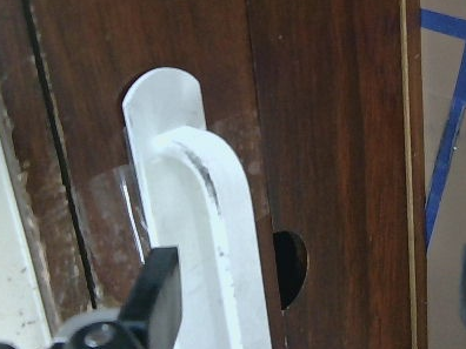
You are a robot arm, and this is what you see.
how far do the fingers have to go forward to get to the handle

1.4 cm

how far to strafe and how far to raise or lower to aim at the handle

left: 2.9 cm, down: 2.5 cm

